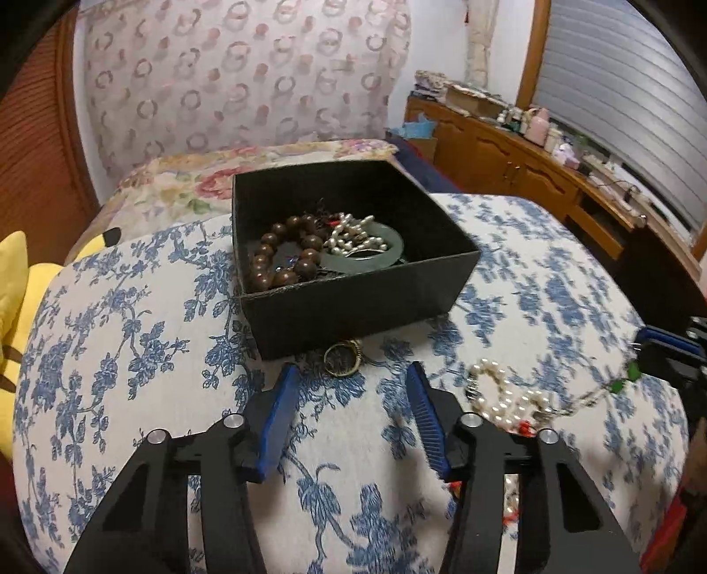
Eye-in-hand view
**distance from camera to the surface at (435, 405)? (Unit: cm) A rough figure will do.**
The camera is 8 cm from the surface at (435, 405).

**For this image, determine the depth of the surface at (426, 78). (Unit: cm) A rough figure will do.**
The depth is 152 cm.

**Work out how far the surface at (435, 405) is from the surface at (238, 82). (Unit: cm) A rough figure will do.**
Around 201 cm, point to point.

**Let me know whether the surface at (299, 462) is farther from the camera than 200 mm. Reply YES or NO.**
NO

